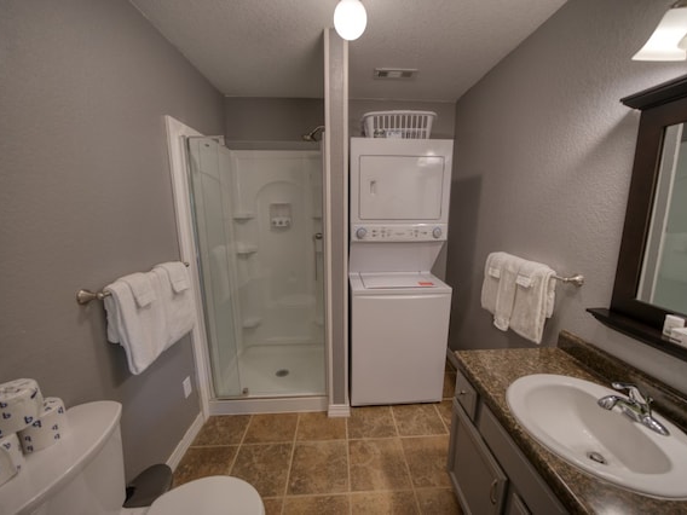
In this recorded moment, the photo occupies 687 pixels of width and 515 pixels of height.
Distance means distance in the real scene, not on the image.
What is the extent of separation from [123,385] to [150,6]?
176cm

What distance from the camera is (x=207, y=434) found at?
1.80m

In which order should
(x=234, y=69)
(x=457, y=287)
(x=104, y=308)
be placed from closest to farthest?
1. (x=104, y=308)
2. (x=234, y=69)
3. (x=457, y=287)

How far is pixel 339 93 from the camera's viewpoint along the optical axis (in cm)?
150

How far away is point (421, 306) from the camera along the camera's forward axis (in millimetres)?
1791

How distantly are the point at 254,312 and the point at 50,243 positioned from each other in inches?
67.9

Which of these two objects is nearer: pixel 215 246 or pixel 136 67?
pixel 136 67

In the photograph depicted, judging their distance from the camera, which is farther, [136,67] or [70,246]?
[136,67]

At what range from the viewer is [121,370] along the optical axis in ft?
3.92

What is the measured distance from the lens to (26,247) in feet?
2.73

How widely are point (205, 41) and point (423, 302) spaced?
2.09 m

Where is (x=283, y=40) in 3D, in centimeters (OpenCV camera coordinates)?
(-34, -127, 155)

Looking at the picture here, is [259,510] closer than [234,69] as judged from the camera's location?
Yes

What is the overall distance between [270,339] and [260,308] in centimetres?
30

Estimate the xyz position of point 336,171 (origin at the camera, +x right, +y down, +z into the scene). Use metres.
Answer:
(-0.03, -0.51, 1.57)

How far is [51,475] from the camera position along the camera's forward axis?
69 cm

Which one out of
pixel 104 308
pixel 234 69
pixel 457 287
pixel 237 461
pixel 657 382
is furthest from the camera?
pixel 457 287

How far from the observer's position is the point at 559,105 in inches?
49.2

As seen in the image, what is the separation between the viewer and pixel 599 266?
106 cm

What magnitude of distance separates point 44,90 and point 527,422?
72.5 inches

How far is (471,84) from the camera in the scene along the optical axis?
6.69 feet

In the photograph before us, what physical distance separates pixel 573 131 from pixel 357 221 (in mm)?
1254

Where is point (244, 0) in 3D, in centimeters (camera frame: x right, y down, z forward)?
(-46, -121, 126)
